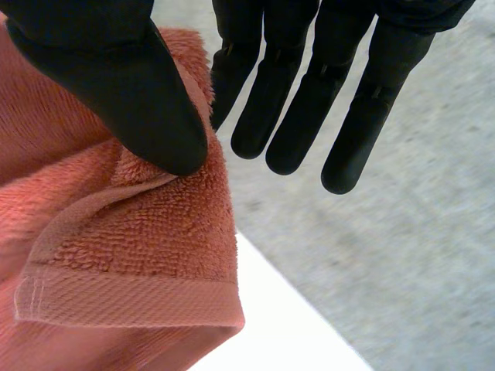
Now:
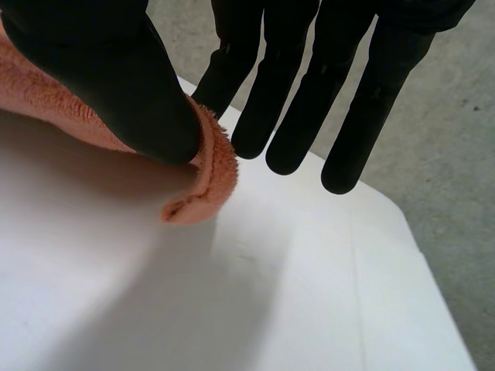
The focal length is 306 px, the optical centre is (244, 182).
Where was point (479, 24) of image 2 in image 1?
[484, 253]
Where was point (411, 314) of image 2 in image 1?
out of view
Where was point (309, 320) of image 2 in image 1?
out of view
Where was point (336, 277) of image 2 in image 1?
out of view
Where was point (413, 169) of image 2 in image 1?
[408, 359]
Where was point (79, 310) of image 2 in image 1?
out of view
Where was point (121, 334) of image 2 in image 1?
out of view
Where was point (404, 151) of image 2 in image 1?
[401, 339]
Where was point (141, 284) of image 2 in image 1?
out of view
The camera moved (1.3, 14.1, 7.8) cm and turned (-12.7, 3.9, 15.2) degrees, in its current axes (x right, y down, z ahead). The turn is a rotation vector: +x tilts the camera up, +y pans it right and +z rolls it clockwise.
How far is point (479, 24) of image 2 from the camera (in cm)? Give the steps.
In image 1: (484, 253)
Lens distortion: small
With the camera's turn undone = (484, 253) rotated by (12.7, -3.9, -15.2) degrees = (452, 124)
Parallax in y = 124 - 24 = 100 px
Pixels from centre = 124 - 182 = -58 px
Depth = (focal length × move down - pixels from centre × move ahead) / parallax = (306 × 14.1 - (-58) × 7.8) / 100 = (4314.6 - (-452.4)) / 100 = 4767 / 100 = 47.7 cm
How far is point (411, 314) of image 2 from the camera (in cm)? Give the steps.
In image 1: out of view, so can't triangulate
Depth by eye ≈ 30.2 cm
